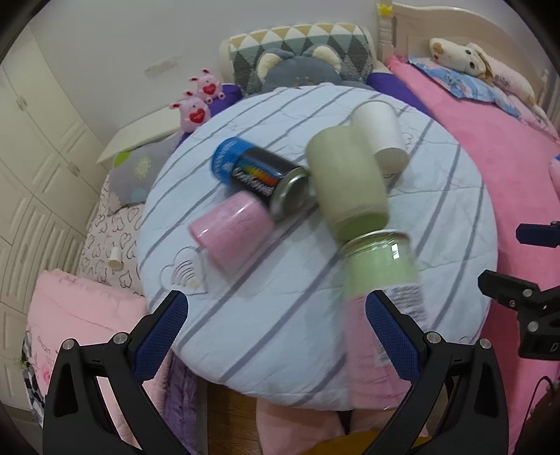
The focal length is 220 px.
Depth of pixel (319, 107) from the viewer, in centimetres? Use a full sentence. The camera's distance to pixel (319, 107) comes out to 35.1 centimetres.
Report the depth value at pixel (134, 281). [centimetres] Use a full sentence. Relative to the camera, pixel (134, 281) sits at a depth of 74.6 centimetres.
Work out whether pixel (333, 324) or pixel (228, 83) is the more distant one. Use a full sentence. Between pixel (333, 324) and pixel (228, 83), the one lying at greater depth is pixel (228, 83).
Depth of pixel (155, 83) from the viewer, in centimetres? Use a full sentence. Along the camera's viewing axis, pixel (155, 83) is 99.5 centimetres out.
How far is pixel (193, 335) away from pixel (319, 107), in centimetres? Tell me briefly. Straight-line distance, pixel (193, 335) to pixel (319, 107): 40.8 centimetres.
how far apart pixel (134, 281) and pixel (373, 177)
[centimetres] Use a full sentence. In the real scene, pixel (134, 281) and pixel (373, 177) are separated by 92.5 centimetres, point to point.
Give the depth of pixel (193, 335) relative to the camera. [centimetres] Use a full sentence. The camera depth at pixel (193, 335) is 19.5 centimetres.
